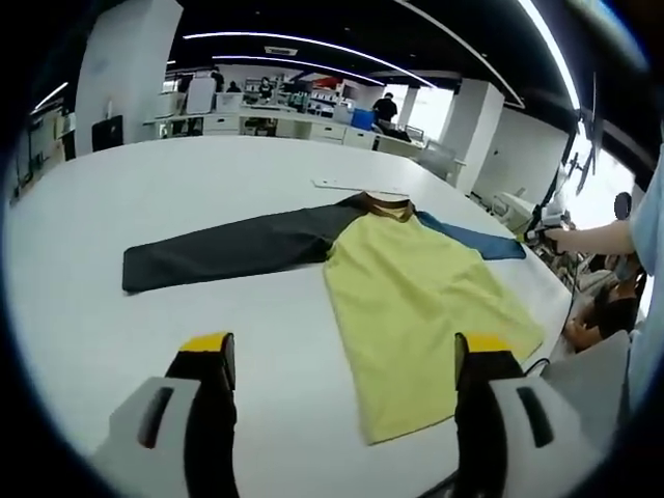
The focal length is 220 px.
- How far is the point at (x=222, y=291) from me, looking through this camera? Answer in centimeters.
- Approx. 21 cm
- Quick one: the point at (x=489, y=92) nearer the lens than the point at (x=402, y=82)?
- Yes
- Where in the image do you see the flat garment, and how far from the camera (in centimeters)?
- (x=415, y=301), 27 cm
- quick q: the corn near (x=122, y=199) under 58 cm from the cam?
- I'd need a view that shows the corn, and this one doesn't.
